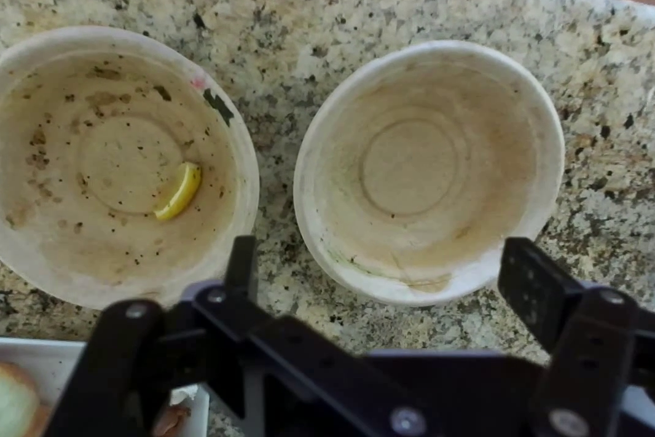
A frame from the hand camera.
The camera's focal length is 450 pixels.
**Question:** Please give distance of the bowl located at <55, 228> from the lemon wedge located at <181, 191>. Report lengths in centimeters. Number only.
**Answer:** 10.7

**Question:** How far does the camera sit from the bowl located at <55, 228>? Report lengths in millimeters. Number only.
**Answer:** 364

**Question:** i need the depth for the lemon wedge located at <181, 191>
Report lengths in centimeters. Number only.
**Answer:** 36.1

